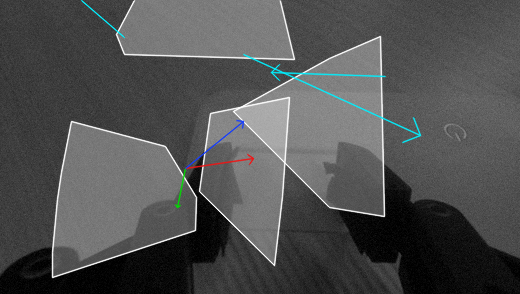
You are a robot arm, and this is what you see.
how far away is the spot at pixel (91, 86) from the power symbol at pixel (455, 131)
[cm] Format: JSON {"estimate_cm": 21.4}
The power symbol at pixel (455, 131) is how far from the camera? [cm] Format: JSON {"estimate_cm": 14.1}
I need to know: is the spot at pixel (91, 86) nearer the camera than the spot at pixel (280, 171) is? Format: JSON {"estimate": false}
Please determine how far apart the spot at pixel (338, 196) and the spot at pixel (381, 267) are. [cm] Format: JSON {"estimate_cm": 3.3}
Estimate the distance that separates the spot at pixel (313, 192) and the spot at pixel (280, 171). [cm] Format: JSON {"estimate_cm": 1.9}
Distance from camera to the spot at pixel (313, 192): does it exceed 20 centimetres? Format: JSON {"estimate": false}
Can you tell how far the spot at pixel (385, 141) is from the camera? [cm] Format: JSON {"estimate_cm": 13.8}
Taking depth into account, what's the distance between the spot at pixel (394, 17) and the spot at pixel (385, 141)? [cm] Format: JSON {"estimate_cm": 11.8}
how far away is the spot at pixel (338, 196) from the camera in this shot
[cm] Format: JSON {"estimate_cm": 9.8}
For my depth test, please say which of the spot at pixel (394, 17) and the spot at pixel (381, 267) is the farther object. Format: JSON {"estimate": "spot at pixel (394, 17)"}
